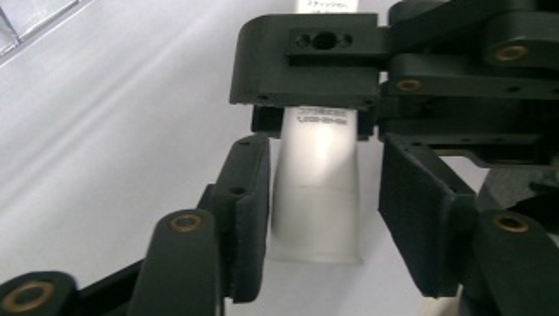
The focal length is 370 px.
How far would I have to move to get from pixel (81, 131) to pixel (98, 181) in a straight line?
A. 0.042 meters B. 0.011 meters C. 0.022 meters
C
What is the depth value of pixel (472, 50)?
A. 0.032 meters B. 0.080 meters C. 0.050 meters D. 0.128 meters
B
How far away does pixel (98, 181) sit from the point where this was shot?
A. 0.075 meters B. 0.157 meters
B
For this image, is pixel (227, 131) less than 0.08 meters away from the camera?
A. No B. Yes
A
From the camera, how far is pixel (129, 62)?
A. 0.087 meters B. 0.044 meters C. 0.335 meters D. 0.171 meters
D
